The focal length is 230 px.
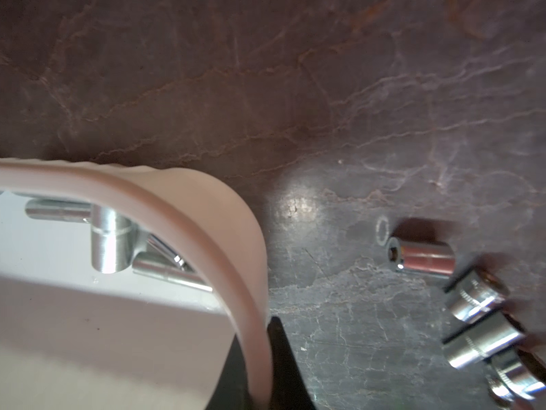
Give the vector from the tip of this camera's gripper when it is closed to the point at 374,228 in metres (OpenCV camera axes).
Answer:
(0.061, -0.038, 0.034)

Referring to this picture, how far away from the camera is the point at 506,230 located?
0.124m

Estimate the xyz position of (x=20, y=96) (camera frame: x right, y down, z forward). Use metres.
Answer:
(-0.126, -0.050, 0.105)

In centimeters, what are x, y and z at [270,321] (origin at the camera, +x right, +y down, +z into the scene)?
(-0.1, 4.3, 9.3)

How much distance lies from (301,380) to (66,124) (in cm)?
15.0

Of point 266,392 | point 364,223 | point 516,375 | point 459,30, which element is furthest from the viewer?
point 516,375

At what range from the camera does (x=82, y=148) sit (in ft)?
0.383

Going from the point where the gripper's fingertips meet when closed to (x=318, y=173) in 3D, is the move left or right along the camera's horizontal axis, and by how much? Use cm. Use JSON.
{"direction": "right", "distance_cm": 2.8}

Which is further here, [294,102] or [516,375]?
[516,375]

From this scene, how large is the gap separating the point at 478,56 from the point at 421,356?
0.194 meters

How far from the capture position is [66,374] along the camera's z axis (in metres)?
0.145

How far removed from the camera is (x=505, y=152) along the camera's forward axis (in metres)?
0.104

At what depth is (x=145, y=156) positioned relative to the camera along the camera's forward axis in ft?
0.383

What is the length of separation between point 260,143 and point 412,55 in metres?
0.067

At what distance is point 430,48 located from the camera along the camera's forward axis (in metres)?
0.087

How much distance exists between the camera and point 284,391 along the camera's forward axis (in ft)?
0.200

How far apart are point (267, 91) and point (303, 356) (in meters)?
0.203

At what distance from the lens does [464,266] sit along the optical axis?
0.455 ft

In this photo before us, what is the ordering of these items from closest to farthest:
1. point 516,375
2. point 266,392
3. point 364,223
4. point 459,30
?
1. point 266,392
2. point 459,30
3. point 364,223
4. point 516,375

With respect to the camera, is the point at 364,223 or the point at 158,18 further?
the point at 364,223

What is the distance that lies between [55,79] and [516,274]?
0.850 feet

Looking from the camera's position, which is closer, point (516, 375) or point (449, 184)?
point (449, 184)

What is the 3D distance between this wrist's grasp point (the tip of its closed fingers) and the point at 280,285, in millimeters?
66

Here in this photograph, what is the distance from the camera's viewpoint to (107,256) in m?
0.128

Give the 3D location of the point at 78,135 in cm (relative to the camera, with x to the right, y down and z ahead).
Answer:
(-10.2, -3.4, 11.4)

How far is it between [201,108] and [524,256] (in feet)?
0.597

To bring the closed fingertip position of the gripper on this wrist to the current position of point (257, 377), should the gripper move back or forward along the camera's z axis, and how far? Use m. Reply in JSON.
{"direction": "back", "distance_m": 0.032}
